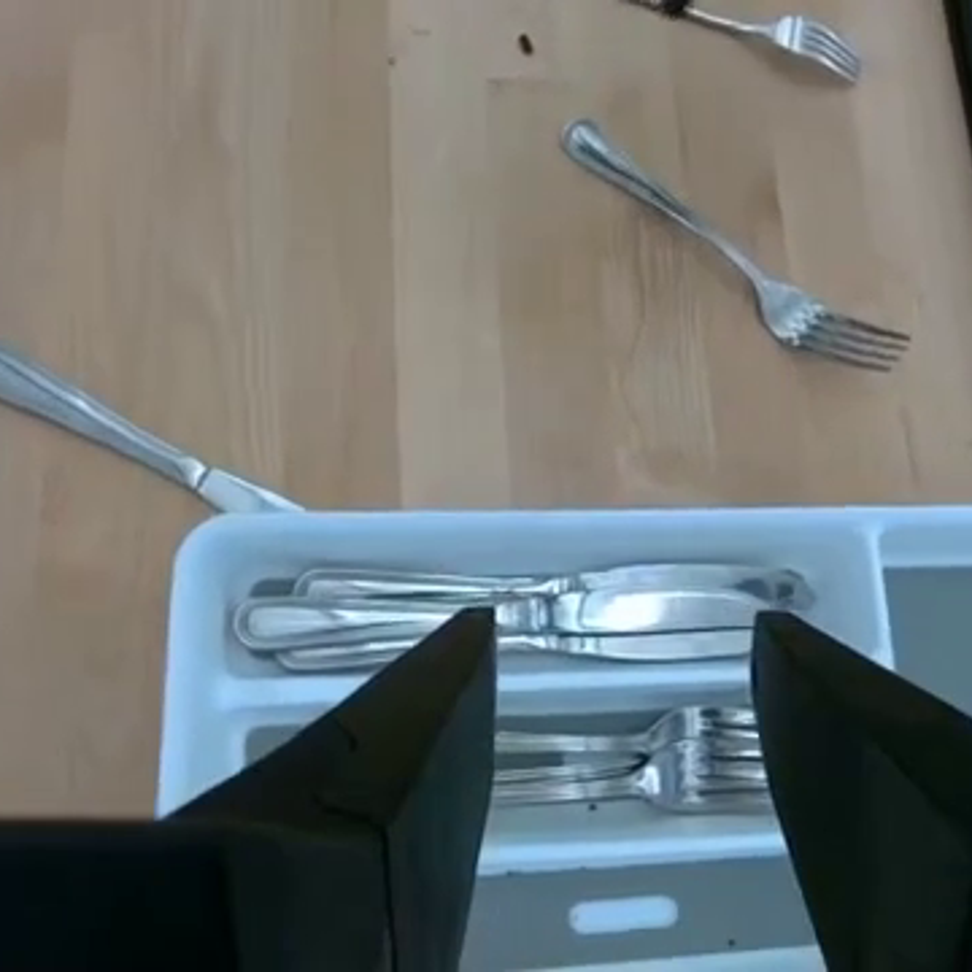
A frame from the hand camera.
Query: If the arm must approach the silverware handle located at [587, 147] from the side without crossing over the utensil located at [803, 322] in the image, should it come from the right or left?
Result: left
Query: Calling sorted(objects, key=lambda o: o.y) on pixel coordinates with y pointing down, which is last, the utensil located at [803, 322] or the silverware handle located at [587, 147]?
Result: the utensil
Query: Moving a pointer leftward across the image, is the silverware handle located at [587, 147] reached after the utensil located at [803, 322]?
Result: yes
